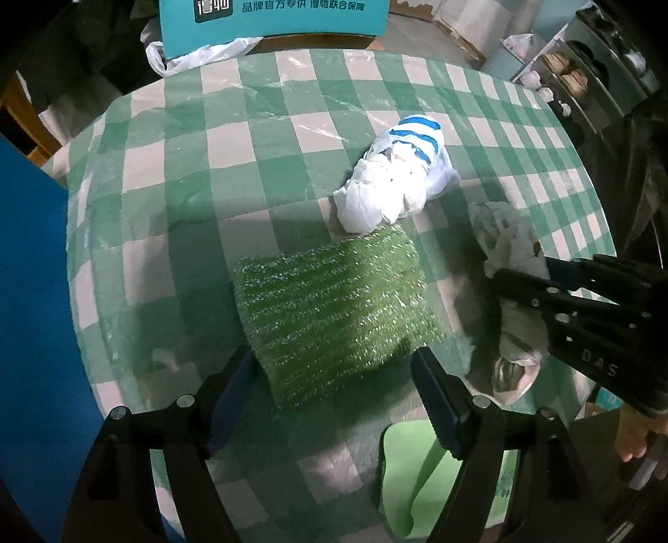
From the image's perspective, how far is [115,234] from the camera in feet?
0.339

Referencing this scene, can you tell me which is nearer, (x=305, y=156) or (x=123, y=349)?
(x=123, y=349)

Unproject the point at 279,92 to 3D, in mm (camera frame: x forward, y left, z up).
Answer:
(145, 38, 136)

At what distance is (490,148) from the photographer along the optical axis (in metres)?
0.194

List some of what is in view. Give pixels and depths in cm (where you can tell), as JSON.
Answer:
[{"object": "teal box", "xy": [272, 16]}, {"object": "green checked table", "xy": [208, 166], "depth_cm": 12.9}, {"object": "blue board", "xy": [33, 292]}, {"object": "light green bag", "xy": [417, 472], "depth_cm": 11.8}]

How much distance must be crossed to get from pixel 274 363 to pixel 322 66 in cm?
21.4

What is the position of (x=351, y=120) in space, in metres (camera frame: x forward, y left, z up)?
(0.160, -0.014, 0.118)

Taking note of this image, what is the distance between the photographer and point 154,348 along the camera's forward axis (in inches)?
4.05

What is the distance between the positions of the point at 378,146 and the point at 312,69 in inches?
4.06

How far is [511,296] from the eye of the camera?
0.417 feet

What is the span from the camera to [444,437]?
2.71 inches

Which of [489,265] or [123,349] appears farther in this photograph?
[489,265]

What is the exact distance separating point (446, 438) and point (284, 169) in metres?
0.158

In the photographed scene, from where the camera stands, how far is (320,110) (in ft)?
0.505

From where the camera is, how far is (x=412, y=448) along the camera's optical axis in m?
0.124

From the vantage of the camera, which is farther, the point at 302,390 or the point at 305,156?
the point at 305,156

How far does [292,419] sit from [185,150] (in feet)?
0.556

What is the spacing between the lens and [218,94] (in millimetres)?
132
